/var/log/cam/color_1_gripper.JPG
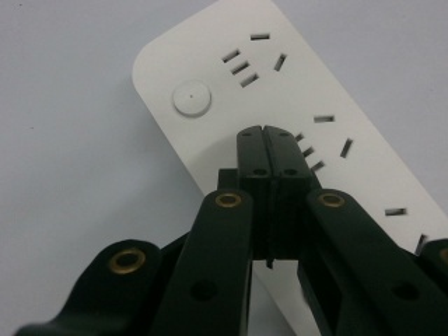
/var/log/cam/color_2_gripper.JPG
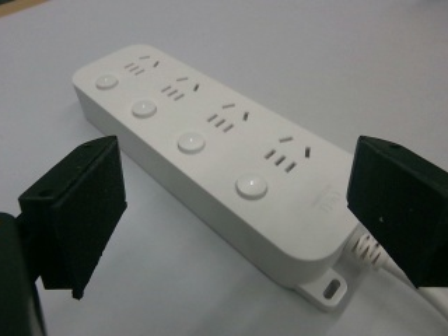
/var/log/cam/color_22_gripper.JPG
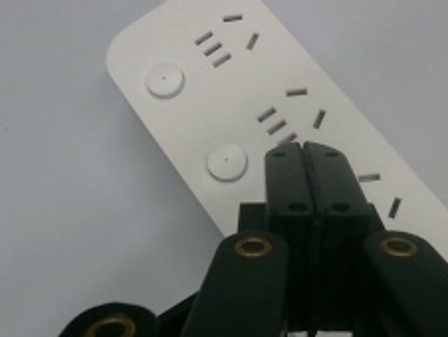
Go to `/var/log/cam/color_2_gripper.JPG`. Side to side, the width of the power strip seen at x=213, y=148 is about 0.08 m.
